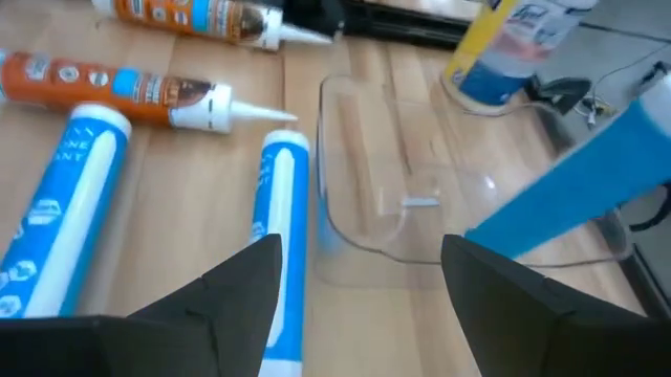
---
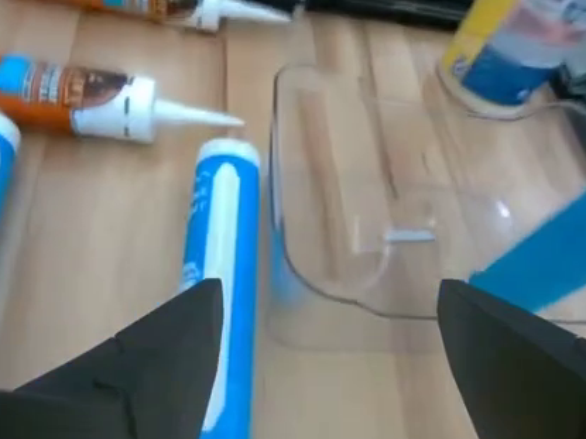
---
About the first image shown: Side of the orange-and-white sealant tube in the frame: left.
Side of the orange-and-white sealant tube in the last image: left.
